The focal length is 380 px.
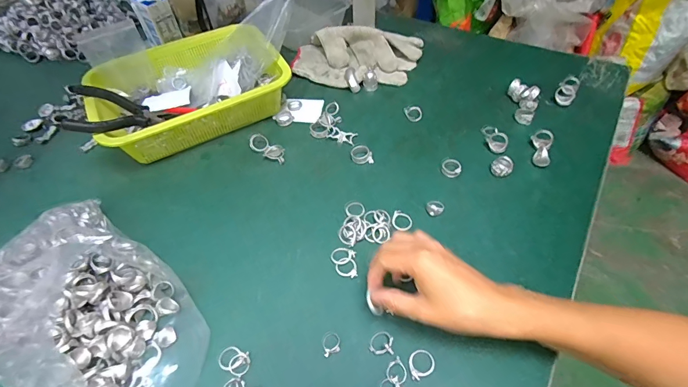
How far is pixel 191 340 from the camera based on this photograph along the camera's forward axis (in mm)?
379

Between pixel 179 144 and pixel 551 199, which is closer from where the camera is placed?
pixel 551 199

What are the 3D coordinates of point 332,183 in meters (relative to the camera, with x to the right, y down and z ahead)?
(-0.015, -0.012, 0.494)

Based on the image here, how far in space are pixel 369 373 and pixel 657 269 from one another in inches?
50.21

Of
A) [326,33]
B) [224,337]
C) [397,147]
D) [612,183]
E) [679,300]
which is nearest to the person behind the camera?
[224,337]

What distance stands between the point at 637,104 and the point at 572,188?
1292 mm

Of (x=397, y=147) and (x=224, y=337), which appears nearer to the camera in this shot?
(x=224, y=337)

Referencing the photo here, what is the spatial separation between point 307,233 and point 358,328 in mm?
125

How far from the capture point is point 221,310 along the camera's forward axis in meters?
0.40

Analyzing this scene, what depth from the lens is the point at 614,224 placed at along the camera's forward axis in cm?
128.7

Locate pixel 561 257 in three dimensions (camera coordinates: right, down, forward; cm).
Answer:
(23.7, 6.9, 41.5)

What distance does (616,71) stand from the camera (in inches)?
24.06

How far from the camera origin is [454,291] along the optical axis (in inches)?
12.05

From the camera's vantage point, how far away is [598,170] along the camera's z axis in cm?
47.8

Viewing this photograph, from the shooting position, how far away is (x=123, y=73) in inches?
22.71

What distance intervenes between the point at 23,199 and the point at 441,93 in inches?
23.93

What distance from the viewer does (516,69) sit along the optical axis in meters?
0.62

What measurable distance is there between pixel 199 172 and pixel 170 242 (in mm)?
111

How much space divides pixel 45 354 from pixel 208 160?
0.917ft

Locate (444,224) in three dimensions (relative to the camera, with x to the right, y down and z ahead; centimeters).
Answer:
(11.8, 3.6, 44.9)

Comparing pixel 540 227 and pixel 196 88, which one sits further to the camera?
pixel 196 88

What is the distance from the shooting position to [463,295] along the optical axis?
30.6cm

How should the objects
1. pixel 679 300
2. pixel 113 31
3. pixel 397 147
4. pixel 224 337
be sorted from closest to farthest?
pixel 224 337 < pixel 397 147 < pixel 113 31 < pixel 679 300
